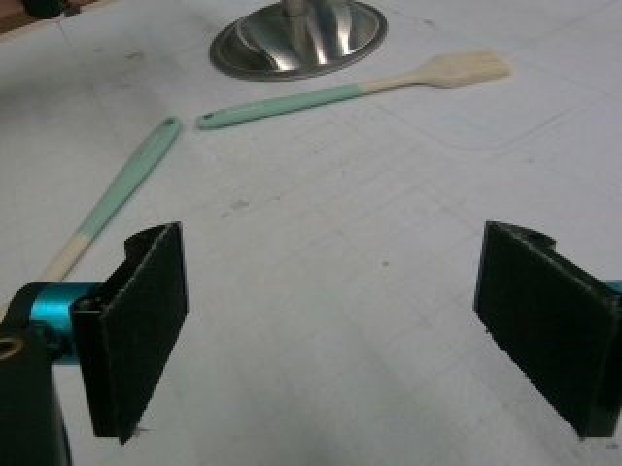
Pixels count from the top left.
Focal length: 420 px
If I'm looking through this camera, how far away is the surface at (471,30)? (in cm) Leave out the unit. 32.4
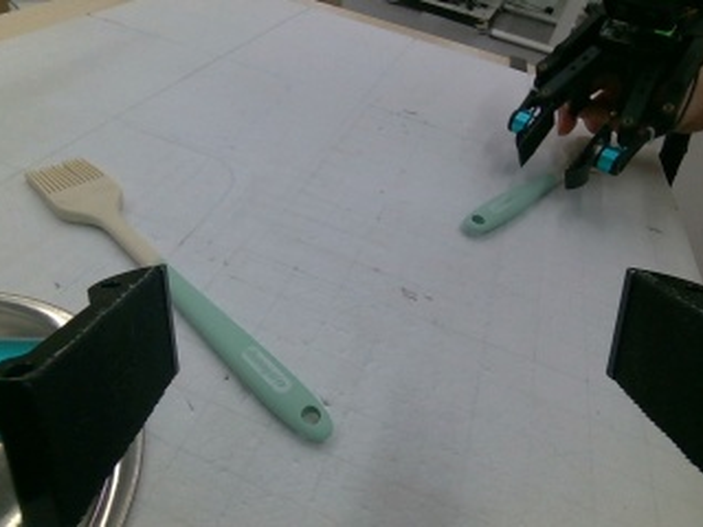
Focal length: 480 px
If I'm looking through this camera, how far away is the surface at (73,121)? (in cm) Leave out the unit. 29.2
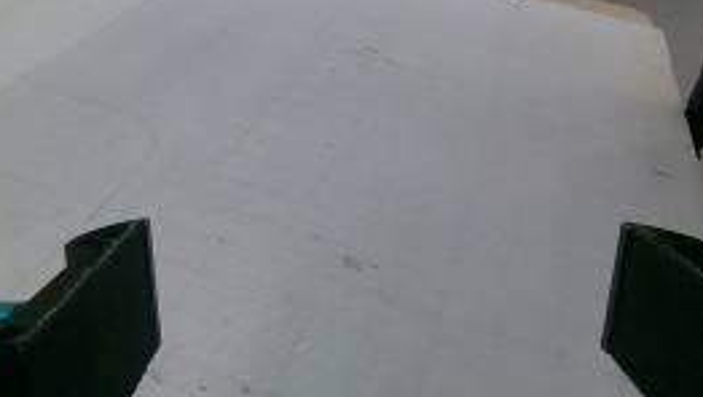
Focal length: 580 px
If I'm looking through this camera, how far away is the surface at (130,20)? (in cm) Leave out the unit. 39.4
